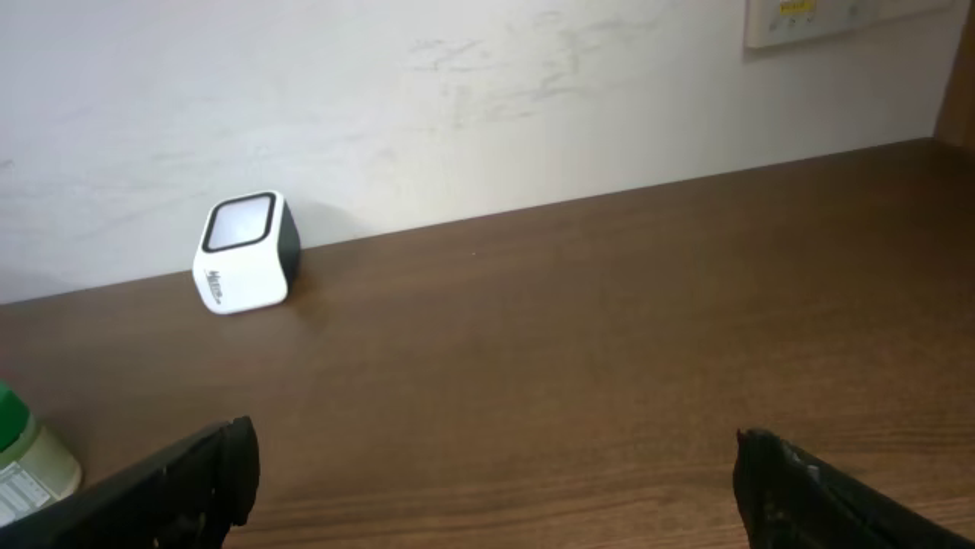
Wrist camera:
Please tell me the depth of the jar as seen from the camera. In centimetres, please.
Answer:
31.1
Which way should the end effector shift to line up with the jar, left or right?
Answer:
left
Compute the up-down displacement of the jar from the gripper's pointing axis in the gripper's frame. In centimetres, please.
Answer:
16.8 down
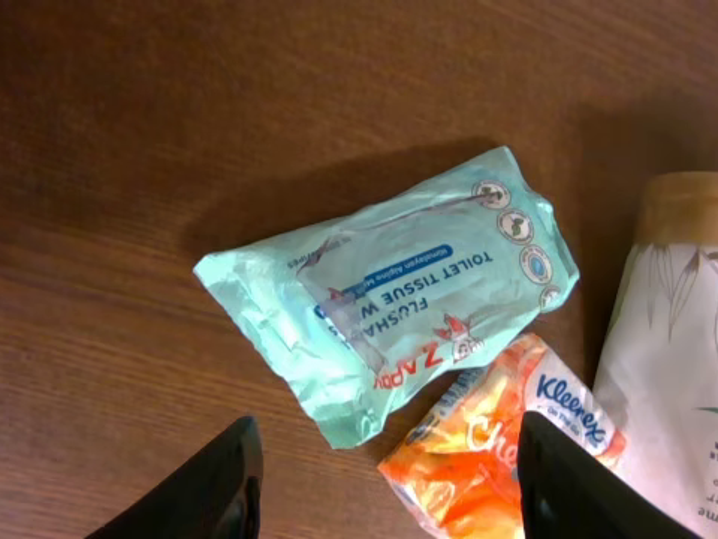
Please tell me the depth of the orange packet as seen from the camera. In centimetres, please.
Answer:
16.5
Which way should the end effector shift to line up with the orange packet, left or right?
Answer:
right
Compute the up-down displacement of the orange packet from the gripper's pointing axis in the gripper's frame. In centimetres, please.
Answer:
6.2 down
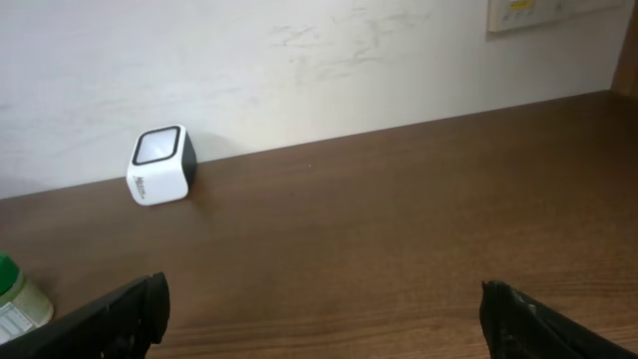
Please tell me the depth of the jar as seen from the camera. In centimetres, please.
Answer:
31.0
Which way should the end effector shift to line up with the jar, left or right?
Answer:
left
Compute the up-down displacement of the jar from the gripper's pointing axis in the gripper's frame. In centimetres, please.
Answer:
16.9 down
